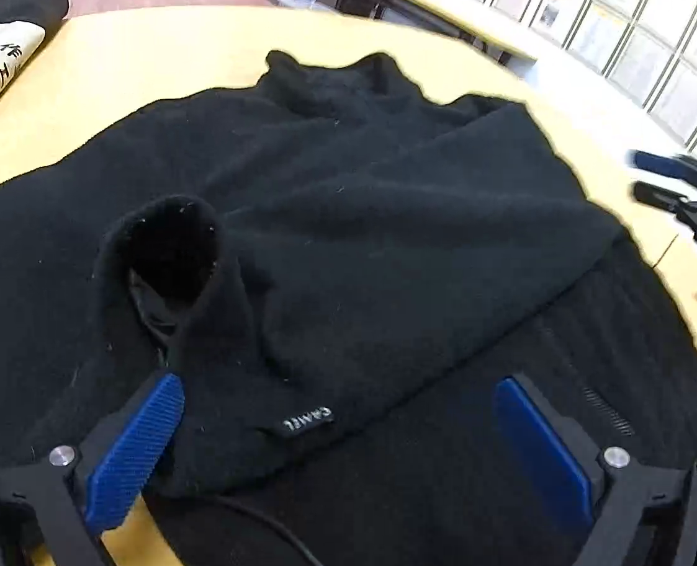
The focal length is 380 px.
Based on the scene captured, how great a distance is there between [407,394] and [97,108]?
34.8 centimetres

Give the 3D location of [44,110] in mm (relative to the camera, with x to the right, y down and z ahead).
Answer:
(-288, -160, 246)

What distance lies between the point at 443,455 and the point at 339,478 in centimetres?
5.2

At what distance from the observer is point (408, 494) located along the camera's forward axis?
0.485ft

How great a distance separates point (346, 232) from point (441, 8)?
1984 millimetres

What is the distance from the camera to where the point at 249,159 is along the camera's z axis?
0.831 feet

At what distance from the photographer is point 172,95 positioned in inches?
12.08

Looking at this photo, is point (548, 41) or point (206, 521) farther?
point (548, 41)

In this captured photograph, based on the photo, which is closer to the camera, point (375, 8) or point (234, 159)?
point (234, 159)

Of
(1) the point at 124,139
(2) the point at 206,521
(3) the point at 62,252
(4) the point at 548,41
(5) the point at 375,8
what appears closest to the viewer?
(2) the point at 206,521

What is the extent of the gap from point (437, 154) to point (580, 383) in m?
0.219

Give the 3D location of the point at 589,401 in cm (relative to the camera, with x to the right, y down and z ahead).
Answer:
(16.3, 8.2, 21.1)

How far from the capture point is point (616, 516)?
0.047m

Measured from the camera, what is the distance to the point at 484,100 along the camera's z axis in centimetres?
43.3

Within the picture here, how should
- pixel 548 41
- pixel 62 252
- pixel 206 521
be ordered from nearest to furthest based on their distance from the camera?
1. pixel 206 521
2. pixel 62 252
3. pixel 548 41

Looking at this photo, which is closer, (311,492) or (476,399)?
(311,492)

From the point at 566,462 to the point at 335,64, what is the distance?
522 millimetres

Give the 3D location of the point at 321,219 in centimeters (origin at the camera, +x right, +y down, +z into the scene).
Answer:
(-1.6, -3.8, 22.4)

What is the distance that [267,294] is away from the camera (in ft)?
0.609

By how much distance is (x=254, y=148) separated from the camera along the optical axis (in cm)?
26.3

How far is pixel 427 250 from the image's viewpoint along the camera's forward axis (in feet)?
0.783

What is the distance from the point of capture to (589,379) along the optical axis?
224mm

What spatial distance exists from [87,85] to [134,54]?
98 mm
